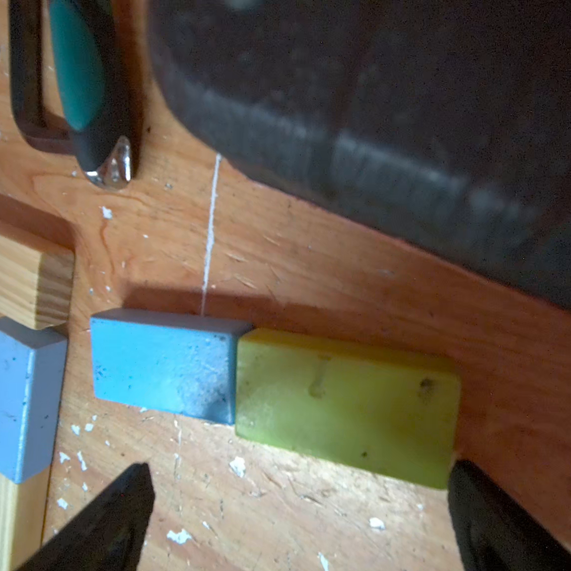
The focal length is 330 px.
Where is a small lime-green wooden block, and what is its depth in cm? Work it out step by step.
Pixel: (353, 404)
Edge pixels: (236, 389), (455, 425)
Size in the image = sqrt((455 - 236)^2 + (425 - 389)^2) = 222 px
Actual size ≈ 6.1 cm
Depth = focal length * actual size / size in the image = 330 * 6.1 / 222 = 9.1 cm
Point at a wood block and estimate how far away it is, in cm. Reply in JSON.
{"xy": [12, 269], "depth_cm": 12.7}
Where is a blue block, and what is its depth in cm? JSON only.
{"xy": [22, 354], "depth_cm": 13.1}
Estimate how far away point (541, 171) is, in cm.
3.6
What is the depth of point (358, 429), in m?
0.092
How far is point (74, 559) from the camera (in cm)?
6.5
